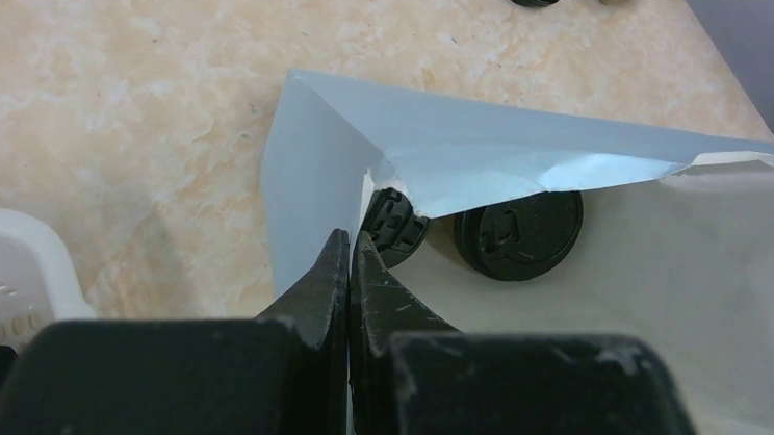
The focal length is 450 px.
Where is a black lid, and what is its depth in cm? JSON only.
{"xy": [516, 236], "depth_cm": 28.3}
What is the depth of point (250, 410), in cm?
3.0
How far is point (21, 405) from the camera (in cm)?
3.0
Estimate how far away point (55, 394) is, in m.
0.030
